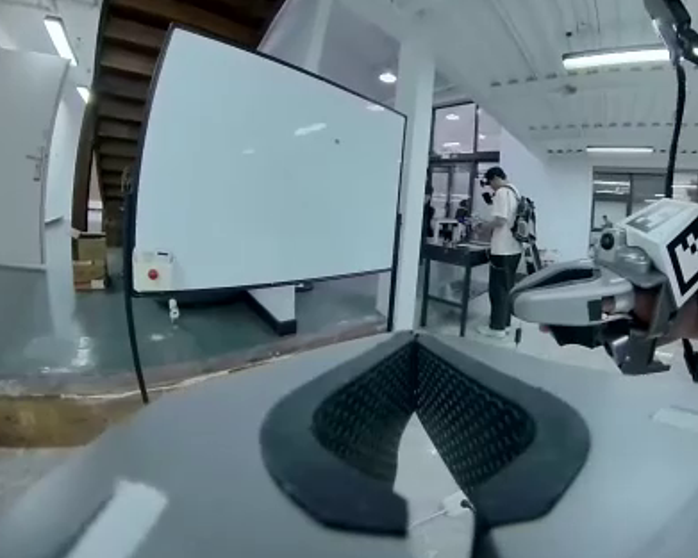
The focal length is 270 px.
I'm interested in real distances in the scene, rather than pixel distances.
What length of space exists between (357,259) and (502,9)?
7.553 feet

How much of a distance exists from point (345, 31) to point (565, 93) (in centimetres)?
230.7

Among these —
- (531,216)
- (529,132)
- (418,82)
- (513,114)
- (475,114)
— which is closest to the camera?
(418,82)

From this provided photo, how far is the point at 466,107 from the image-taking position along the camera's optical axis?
4106mm

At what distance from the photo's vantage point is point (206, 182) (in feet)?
2.861

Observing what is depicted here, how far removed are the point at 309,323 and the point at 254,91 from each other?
155.8 centimetres

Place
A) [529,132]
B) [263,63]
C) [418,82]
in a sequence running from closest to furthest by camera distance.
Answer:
[263,63] → [418,82] → [529,132]

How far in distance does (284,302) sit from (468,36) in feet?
9.269

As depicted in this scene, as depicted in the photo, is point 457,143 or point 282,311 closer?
point 282,311

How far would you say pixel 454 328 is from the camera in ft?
8.823

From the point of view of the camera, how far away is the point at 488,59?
1977 mm

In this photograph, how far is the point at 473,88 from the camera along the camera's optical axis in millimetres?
2299

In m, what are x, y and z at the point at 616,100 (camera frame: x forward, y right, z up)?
(1.876, 3.455, 2.146)

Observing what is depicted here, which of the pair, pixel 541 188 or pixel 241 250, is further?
pixel 541 188

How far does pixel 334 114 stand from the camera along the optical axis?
3.503 ft

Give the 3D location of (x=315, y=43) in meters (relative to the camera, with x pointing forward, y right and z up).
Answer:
(1.339, -0.304, 1.479)

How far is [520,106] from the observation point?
278.4 cm

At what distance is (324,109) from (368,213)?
1.814ft

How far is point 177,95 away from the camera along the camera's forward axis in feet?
2.332

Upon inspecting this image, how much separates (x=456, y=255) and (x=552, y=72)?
246.0 cm

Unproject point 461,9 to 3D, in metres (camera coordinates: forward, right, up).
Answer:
(1.355, 0.831, 2.182)

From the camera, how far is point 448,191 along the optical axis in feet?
16.079

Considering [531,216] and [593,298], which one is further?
[531,216]
